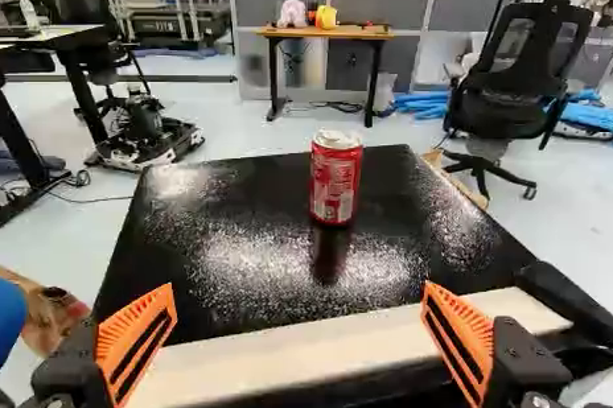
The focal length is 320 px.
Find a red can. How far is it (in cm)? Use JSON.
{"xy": [337, 151], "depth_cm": 33.6}
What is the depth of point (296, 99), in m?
3.17
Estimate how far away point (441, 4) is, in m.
2.59
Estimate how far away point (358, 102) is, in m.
3.06
